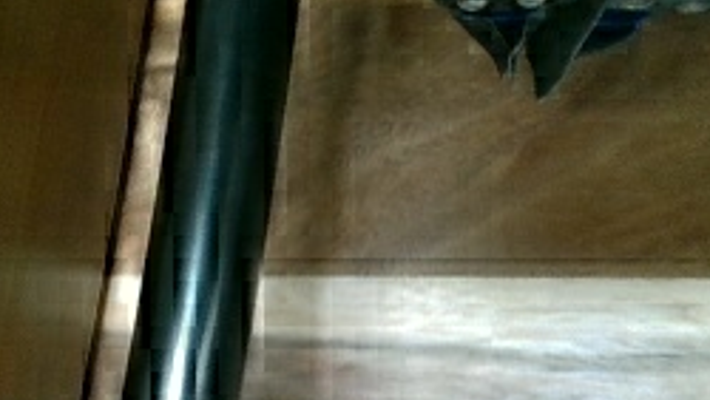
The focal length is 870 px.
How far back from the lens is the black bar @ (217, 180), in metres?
Around 0.161 m.

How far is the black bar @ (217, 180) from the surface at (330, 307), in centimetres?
They're about 7.0 cm apart.

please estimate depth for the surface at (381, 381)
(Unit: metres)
The depth is 0.216 m.

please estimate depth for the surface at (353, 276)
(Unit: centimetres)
Close to 22.2 cm.

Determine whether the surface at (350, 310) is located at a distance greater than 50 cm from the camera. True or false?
False.

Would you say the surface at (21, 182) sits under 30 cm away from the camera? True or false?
True.

